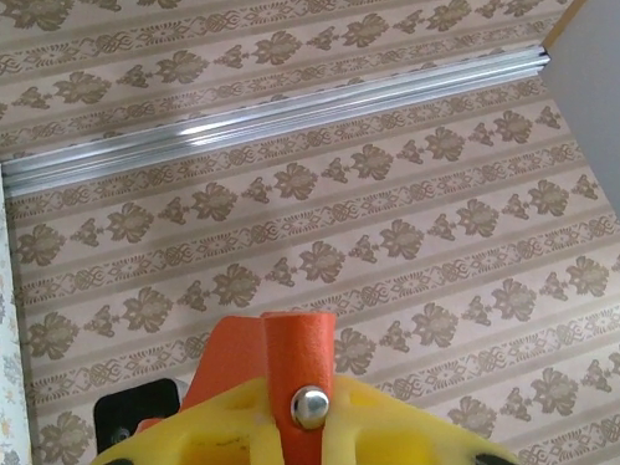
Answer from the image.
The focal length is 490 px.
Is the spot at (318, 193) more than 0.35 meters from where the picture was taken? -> Yes
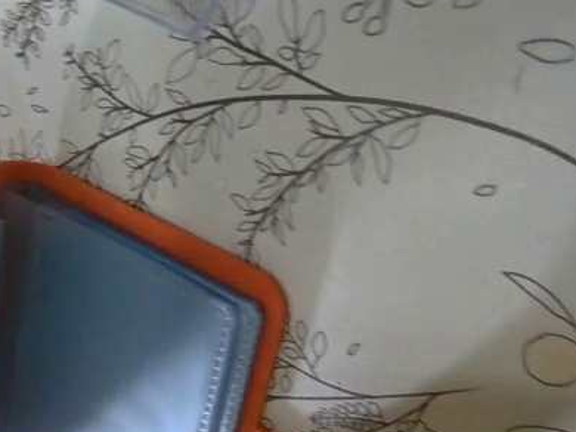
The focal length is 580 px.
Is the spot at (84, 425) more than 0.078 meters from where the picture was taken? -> Yes
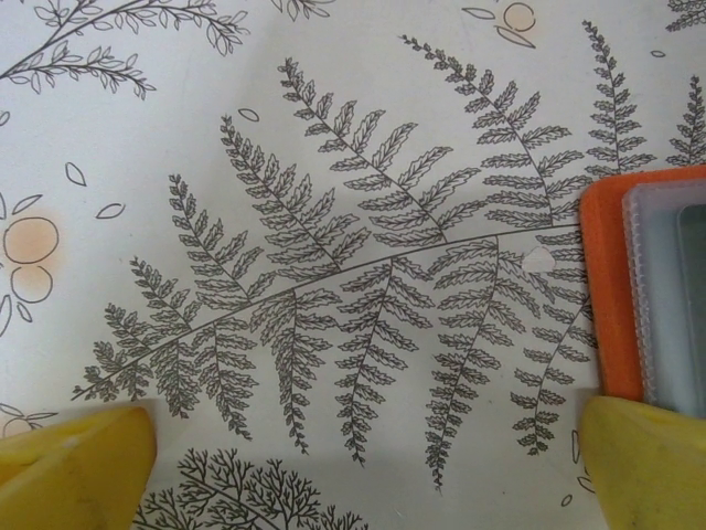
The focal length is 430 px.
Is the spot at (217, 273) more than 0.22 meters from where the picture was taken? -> No
